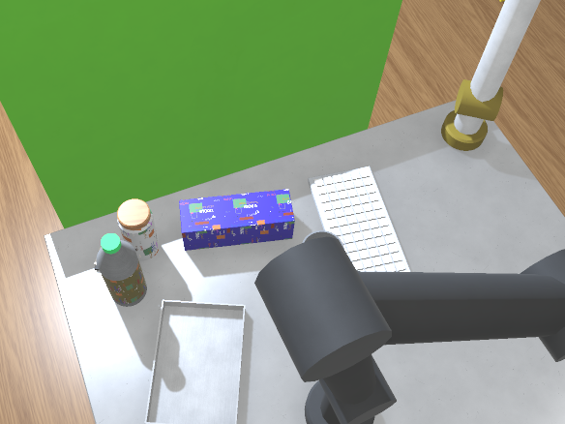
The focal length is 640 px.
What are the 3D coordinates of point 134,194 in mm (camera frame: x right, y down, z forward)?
(-421, -51, 1827)

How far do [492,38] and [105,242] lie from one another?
0.754 metres

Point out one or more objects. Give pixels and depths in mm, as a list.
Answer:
- box (236, 219): 1165 mm
- jar (138, 227): 1085 mm
- tray (196, 367): 1095 mm
- bottle (121, 270): 1029 mm

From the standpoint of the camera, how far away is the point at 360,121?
2004 millimetres

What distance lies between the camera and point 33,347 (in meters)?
1.888

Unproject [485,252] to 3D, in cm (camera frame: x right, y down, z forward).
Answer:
(38.5, 7.6, 123.9)

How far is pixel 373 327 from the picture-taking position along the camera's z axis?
0.514m

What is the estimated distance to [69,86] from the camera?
1.384 m

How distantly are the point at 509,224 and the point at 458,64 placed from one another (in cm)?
142.2

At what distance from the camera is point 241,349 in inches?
43.01

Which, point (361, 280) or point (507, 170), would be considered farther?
point (507, 170)

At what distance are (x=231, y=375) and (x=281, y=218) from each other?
0.946 ft

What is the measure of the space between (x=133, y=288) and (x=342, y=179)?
46.4cm

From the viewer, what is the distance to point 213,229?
115.3 cm

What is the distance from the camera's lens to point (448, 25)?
2643mm

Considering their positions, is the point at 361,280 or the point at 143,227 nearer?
the point at 361,280

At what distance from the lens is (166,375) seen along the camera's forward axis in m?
1.086

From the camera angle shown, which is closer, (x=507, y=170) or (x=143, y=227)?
(x=143, y=227)
